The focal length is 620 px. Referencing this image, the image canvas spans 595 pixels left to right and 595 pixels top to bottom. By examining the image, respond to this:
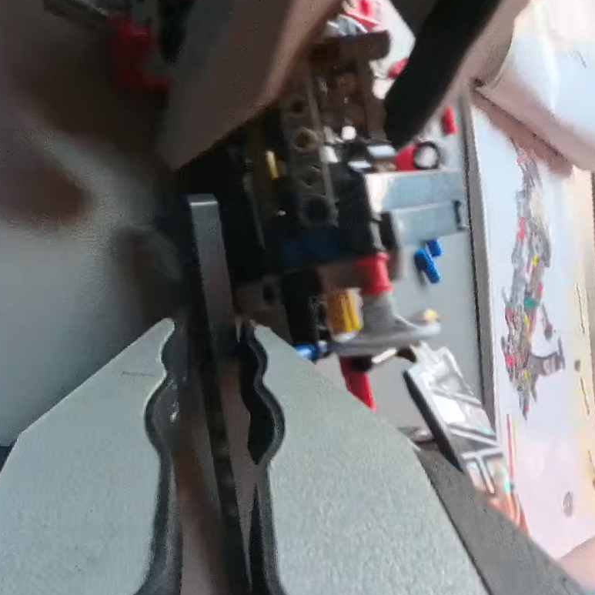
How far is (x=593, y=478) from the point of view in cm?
43.6

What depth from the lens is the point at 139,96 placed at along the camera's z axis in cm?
15.5

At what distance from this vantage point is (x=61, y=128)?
0.135m

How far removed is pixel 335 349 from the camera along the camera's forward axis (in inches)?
5.64

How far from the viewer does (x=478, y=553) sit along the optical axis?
0.078 meters

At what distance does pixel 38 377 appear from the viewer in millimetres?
118

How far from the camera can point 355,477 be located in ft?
0.292

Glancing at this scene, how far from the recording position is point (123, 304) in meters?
0.139
